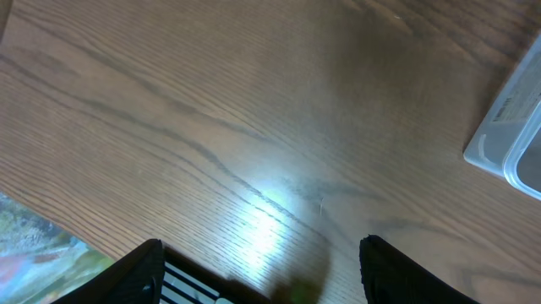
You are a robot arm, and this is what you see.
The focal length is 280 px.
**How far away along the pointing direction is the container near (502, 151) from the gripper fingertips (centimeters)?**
13.6 cm.

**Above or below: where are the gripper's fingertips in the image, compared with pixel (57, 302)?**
Above.

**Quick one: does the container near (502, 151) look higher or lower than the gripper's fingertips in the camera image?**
Higher.

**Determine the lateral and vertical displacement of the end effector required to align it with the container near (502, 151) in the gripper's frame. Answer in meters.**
Right by 0.195 m, down by 0.028 m.

